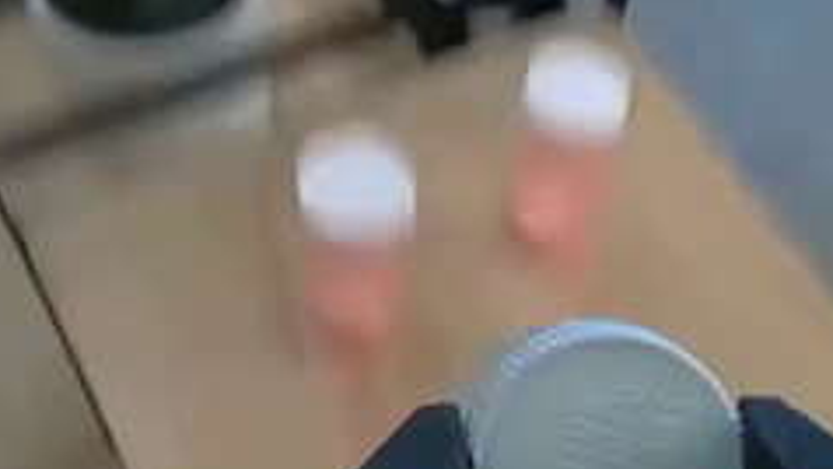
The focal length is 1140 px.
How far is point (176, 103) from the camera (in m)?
0.46
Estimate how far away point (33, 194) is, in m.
0.32
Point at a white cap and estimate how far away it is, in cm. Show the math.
Pixel: (351, 169)
Endpoints: (299, 185), (414, 185)
Apparent size = 414 − 299 = 115 px
True size ≈ 2.6 cm
Distance = focal length × true size / apparent size = 1140 × 2.6 / 115 = 25.8 cm
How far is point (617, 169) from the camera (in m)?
0.35
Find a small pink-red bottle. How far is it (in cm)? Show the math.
Pixel: (579, 75)
Endpoints: (523, 140), (613, 152)
Apparent size = √((613 − 523)² + (152 − 140)²) = 91 px
True size ≈ 2.3 cm
Distance = focal length × true size / apparent size = 1140 × 2.3 / 91 = 28.8 cm
